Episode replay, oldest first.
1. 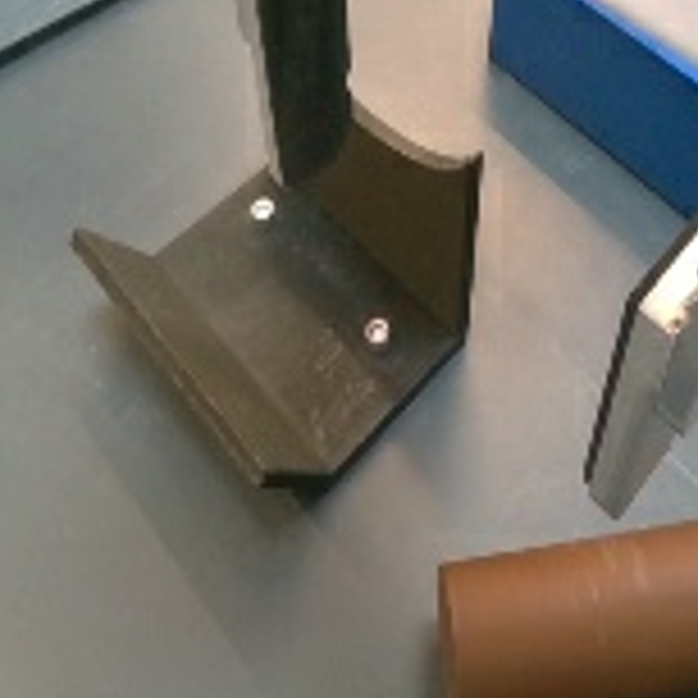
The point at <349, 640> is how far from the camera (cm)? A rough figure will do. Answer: 24cm.
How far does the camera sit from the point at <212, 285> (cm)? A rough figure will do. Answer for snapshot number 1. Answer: 32cm.
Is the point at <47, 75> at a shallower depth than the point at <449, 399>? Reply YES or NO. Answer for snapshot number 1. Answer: NO.
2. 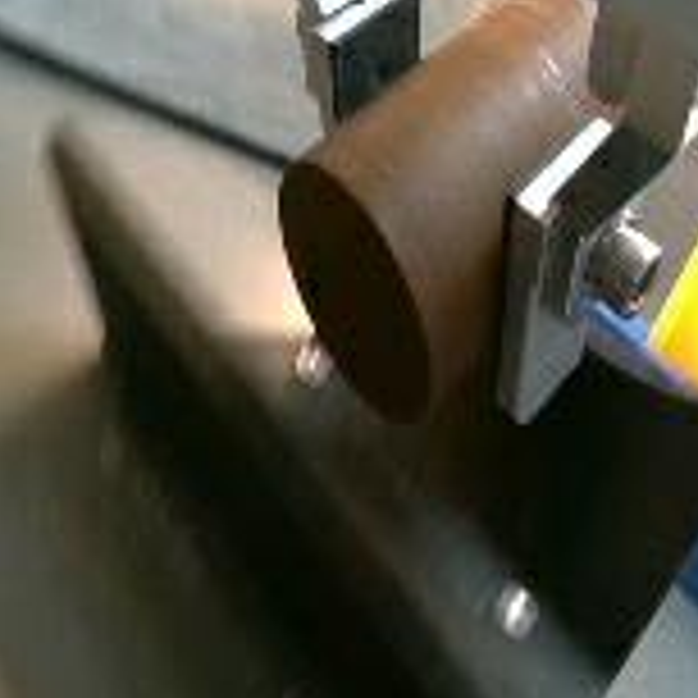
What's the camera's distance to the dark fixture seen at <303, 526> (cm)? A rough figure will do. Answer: 10cm.
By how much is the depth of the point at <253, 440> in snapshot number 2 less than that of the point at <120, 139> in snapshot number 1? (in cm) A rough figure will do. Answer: 27cm.
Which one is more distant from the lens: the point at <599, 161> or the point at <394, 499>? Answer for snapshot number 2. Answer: The point at <394, 499>.
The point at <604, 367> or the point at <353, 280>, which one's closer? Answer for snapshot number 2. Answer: The point at <353, 280>.
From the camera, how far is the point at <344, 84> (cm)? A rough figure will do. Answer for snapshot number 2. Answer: 14cm.
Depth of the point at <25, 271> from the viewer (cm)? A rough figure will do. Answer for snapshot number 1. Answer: 34cm.
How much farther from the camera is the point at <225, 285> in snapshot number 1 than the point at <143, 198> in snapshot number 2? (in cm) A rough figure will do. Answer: 5cm.
